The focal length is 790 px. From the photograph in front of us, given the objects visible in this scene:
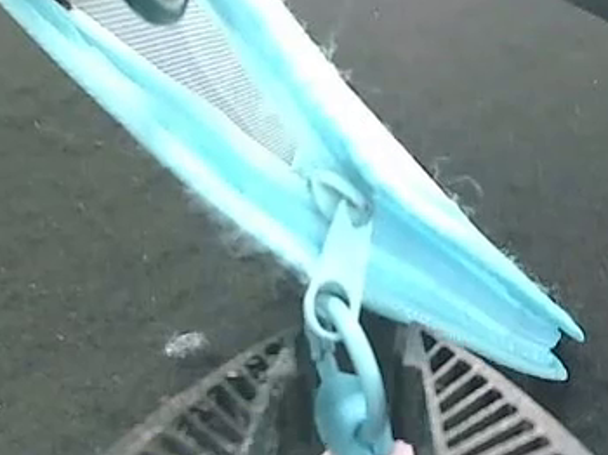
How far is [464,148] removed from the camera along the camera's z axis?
0.373m

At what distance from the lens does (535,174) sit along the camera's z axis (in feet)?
1.187

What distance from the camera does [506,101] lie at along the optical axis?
1.319 ft

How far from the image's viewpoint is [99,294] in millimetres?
301

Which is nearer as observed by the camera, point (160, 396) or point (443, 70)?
point (160, 396)

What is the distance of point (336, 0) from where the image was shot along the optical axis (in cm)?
46.7

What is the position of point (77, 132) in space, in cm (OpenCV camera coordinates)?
(-10.2, -4.3, 36.8)

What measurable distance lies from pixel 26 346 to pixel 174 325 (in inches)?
1.95

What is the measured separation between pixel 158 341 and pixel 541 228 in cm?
16.7

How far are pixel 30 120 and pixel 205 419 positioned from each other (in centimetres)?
29.7

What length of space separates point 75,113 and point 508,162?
0.204m

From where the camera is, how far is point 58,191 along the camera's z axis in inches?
13.38

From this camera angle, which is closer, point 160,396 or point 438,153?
point 160,396

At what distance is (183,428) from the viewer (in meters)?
0.106

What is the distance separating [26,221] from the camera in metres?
0.327

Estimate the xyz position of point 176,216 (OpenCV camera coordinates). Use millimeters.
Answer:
(-52, -5, 331)

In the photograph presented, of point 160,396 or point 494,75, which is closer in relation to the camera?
point 160,396

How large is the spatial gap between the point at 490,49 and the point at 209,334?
247 millimetres

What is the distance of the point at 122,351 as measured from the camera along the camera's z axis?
283 mm

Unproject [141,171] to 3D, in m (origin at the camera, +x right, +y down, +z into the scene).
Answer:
(-0.070, -0.025, 0.351)

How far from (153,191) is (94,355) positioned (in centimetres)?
8.5
